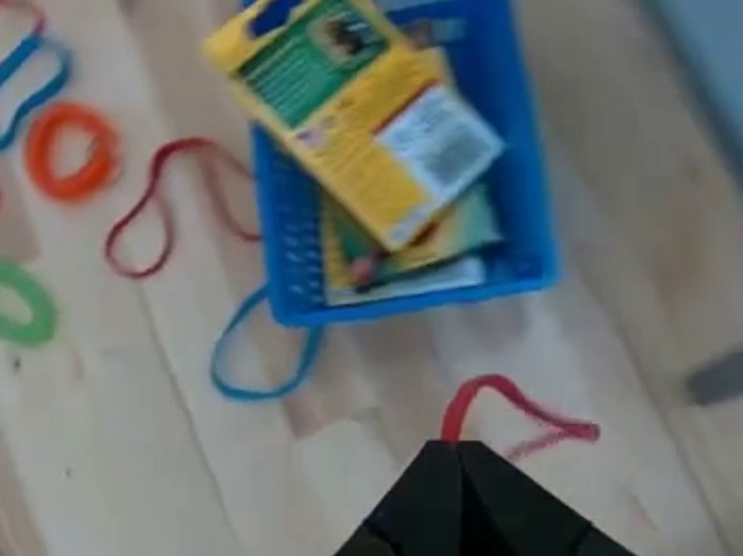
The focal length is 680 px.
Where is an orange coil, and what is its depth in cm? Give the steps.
Location: (66, 116)
Opposite edges: (72, 103), (72, 200)
Span in the image = 200 - 103 = 97 px
Physical span ≈ 5.4 cm
Distance from the camera = focal length · physical span / span in the image = 680 · 5.4 / 97 = 37.9 cm
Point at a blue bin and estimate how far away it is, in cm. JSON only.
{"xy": [290, 194], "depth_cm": 29.9}
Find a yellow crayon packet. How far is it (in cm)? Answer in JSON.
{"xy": [336, 84], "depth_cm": 28.2}
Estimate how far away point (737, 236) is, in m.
0.307
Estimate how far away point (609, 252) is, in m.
0.314
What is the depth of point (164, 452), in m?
0.331
